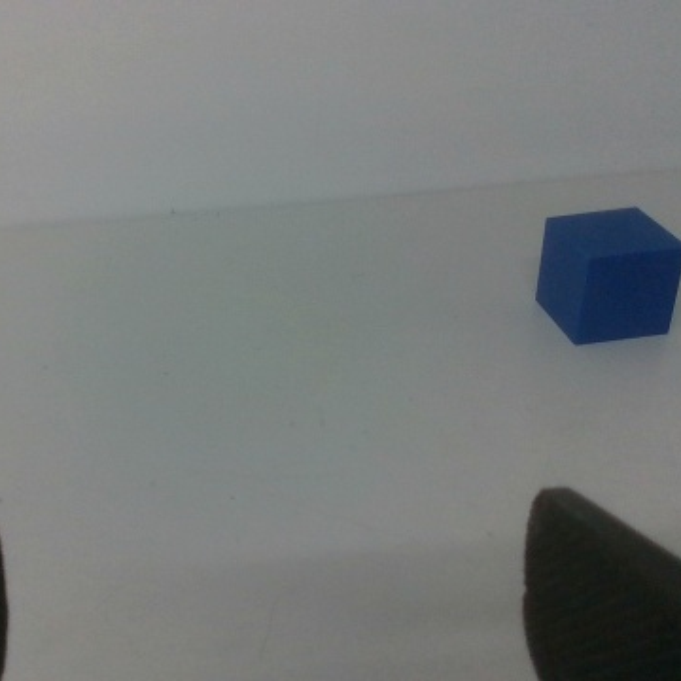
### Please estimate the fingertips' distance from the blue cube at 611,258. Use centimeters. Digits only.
34.3

